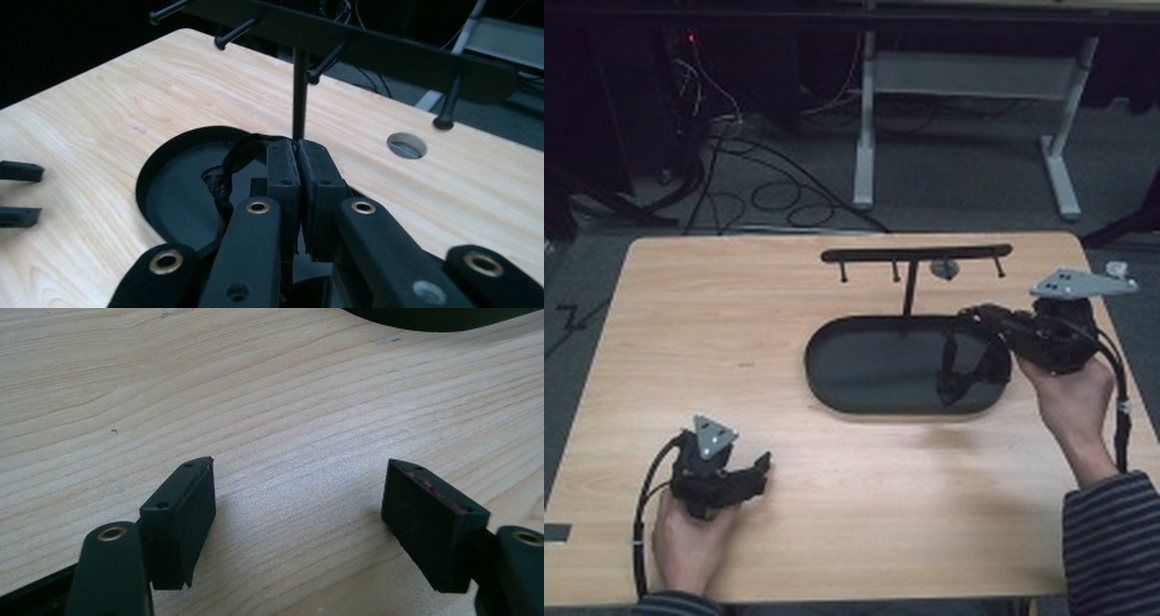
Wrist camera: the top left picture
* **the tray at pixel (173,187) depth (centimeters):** 32.8
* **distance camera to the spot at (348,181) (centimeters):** 32.5
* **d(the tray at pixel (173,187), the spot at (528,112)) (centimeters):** 174.5
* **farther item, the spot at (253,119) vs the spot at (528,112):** spot at (528,112)
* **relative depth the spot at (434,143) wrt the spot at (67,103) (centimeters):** -9.3
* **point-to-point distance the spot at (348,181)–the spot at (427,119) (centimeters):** 16.9
